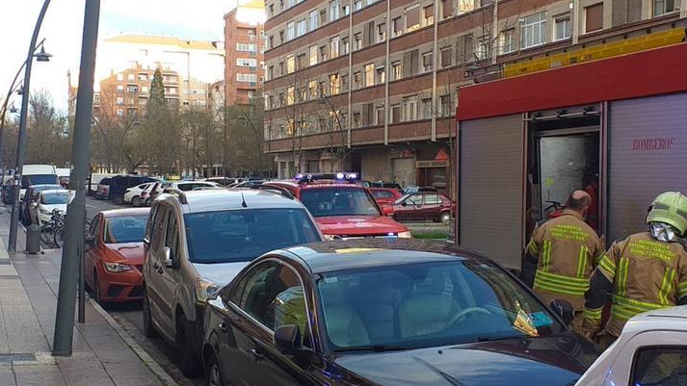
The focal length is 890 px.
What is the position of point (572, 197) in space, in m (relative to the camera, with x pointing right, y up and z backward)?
(1.90, -0.04, -7.40)

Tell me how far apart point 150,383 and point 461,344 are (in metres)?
3.86

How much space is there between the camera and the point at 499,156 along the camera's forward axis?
428 inches

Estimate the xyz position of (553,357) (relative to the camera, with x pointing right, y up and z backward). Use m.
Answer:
(1.15, -0.91, -4.90)

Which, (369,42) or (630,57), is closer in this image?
(630,57)

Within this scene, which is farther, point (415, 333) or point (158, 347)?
point (158, 347)

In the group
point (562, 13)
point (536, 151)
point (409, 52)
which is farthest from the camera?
point (409, 52)

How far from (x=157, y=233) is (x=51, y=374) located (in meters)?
2.77

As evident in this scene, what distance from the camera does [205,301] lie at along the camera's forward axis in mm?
8021

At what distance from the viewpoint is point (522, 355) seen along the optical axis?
4879 millimetres

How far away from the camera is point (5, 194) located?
49.5 meters

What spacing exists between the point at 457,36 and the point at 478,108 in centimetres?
3559

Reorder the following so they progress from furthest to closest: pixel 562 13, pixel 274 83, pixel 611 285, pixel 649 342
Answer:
1. pixel 274 83
2. pixel 562 13
3. pixel 611 285
4. pixel 649 342

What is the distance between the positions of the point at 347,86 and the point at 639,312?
55032mm

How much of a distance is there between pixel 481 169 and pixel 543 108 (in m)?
1.50

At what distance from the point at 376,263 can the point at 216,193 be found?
201 inches

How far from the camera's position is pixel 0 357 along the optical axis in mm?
8868

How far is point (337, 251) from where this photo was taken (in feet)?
19.8

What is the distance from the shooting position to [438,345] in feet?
16.6

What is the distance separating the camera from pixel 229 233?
9.47 meters

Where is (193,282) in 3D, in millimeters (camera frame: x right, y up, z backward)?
(-1429, -852, -8500)

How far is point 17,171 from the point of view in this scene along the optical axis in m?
25.0
